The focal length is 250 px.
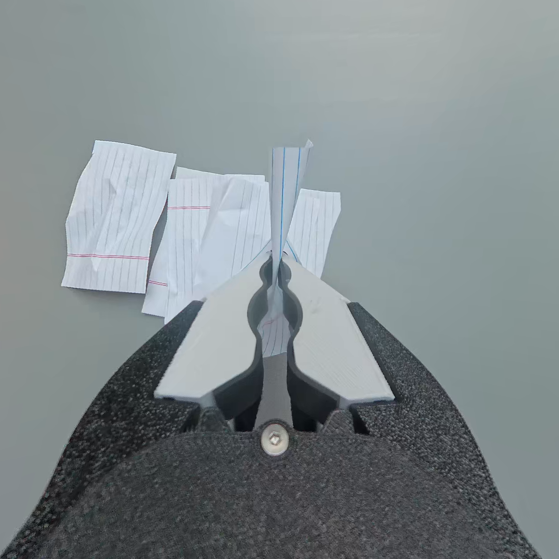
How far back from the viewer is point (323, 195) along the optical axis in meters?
0.209

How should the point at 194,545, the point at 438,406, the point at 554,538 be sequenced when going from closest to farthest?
the point at 194,545
the point at 438,406
the point at 554,538

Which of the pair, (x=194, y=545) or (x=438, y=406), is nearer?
(x=194, y=545)

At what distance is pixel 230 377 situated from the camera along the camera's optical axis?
0.223ft

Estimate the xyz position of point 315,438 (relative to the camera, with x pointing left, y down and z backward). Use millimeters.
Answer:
(-8, 33, -52)

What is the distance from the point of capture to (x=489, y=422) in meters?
0.179

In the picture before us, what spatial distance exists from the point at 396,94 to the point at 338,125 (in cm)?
5.9

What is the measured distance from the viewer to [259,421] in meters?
0.188

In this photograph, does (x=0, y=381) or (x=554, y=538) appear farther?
(x=0, y=381)

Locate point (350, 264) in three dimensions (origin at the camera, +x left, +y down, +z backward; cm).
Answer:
(-5.8, -1.2, -20.0)

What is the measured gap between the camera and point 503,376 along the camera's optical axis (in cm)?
18.3

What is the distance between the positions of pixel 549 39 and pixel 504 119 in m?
0.088

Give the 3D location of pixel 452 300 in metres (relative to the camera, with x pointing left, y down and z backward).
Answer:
(-0.136, 0.016, -0.193)

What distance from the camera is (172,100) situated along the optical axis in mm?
228

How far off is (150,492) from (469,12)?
15.21 inches

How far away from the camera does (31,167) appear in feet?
0.738

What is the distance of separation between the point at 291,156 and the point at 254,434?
0.337 ft

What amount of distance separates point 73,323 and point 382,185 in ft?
0.926

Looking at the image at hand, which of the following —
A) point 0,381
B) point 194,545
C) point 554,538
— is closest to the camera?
point 194,545

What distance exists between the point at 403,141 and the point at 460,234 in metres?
0.091

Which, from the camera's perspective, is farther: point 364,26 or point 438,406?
point 364,26

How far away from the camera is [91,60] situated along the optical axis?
0.237 metres

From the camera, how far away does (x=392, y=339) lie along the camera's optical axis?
8.1cm
